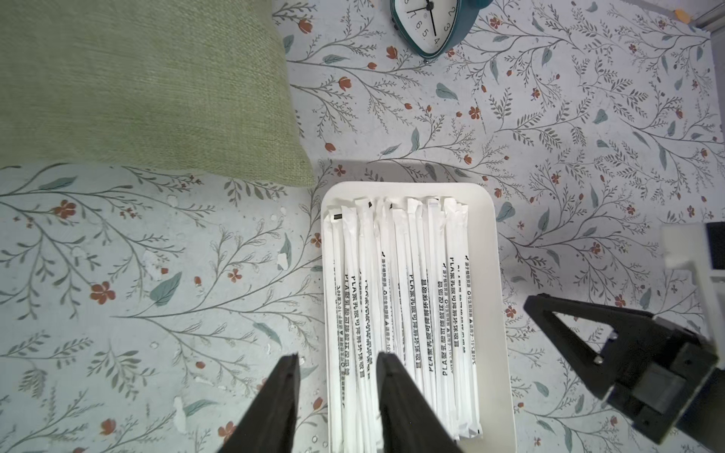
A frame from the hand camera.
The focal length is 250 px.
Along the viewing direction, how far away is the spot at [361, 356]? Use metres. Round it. 0.25
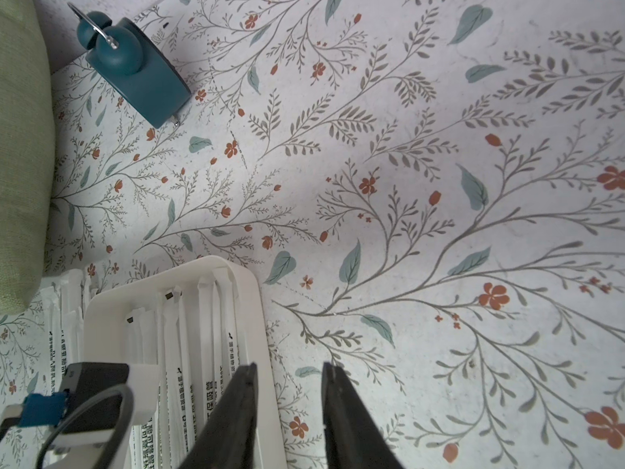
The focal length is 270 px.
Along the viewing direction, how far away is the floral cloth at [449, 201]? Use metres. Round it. 0.20
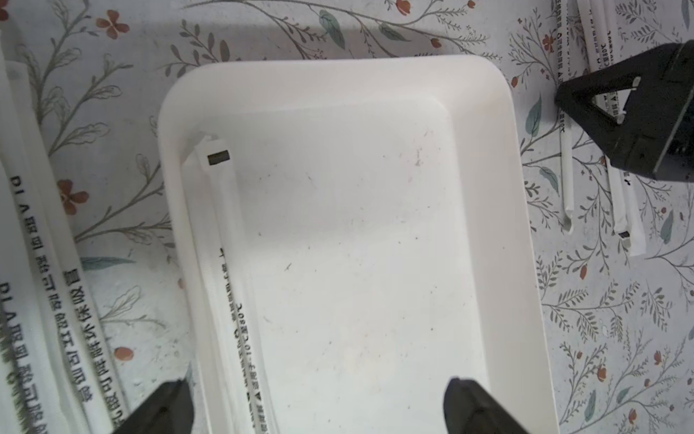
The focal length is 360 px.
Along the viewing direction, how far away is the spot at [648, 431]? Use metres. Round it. 0.33
